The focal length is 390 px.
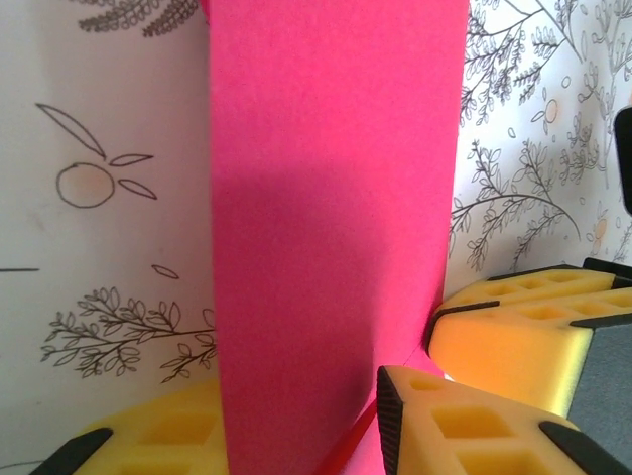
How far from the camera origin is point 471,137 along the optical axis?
125mm

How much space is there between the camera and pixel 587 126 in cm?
17.2

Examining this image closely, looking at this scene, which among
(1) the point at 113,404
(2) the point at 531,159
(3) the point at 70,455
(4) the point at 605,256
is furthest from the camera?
(4) the point at 605,256

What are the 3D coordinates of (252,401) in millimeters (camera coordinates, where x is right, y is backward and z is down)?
(-12, -72, 30)

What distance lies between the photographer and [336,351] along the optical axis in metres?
0.086

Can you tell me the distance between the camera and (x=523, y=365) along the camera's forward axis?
0.101m

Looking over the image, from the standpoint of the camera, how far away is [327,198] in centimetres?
7.7

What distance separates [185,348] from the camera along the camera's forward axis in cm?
8.4

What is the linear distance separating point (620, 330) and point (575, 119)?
10.6cm

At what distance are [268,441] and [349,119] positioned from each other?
6.4 centimetres

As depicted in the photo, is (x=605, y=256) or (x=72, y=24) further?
(x=605, y=256)

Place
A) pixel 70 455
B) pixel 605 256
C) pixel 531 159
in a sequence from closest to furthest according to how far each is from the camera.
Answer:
pixel 70 455 < pixel 531 159 < pixel 605 256

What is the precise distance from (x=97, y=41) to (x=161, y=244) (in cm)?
3.6

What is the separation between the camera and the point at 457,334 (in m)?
0.114

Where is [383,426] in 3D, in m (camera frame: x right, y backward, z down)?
(0.015, -0.088, 0.043)

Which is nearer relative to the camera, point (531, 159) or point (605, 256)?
point (531, 159)

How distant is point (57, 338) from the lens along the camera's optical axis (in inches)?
2.74

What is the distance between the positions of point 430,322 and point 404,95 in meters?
0.070

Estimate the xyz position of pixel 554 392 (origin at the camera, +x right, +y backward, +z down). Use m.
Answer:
(0.060, -0.097, 0.039)

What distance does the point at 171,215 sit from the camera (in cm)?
7.7

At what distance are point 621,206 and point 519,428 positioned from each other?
8.46 inches

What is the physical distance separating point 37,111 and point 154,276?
1.34 inches
